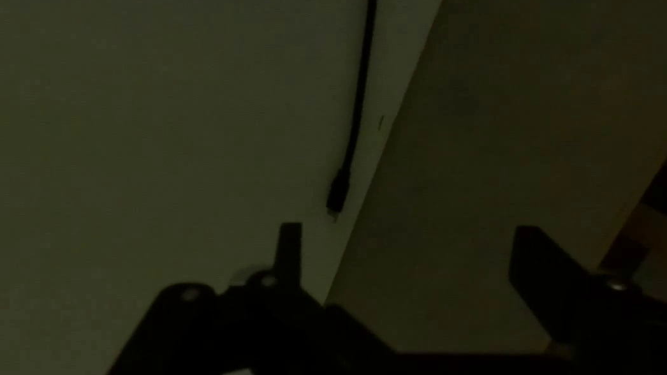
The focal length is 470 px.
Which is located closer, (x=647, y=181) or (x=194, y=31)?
(x=194, y=31)

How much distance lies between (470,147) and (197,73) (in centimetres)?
13.1

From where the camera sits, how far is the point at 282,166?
0.217 meters

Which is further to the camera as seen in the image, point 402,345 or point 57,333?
point 402,345

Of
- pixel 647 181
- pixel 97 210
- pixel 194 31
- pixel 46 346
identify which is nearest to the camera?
pixel 194 31

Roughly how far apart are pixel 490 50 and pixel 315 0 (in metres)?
0.082

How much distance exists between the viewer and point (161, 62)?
19.2 cm

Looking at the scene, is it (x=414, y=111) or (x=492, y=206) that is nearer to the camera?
(x=414, y=111)

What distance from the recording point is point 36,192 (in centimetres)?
20.3

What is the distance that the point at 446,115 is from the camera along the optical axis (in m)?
0.220

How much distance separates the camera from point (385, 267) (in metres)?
0.247

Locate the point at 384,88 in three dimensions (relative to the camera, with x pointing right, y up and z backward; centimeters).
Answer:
(2.3, 4.4, -21.0)

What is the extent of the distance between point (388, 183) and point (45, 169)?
154 millimetres

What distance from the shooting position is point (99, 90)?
7.54 inches

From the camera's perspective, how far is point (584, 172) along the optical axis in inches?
9.64

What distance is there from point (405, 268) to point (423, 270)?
0.036ft

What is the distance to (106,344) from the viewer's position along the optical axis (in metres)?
0.237

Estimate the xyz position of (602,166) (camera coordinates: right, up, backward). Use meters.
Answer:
(0.140, 0.011, -0.245)

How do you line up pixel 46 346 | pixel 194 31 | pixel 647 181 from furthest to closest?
1. pixel 647 181
2. pixel 46 346
3. pixel 194 31

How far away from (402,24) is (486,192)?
95mm

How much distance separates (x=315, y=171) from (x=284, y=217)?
0.028 m

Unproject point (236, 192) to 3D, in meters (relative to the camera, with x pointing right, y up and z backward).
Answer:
(-0.045, -0.003, -0.218)

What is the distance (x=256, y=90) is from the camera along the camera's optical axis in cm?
20.2
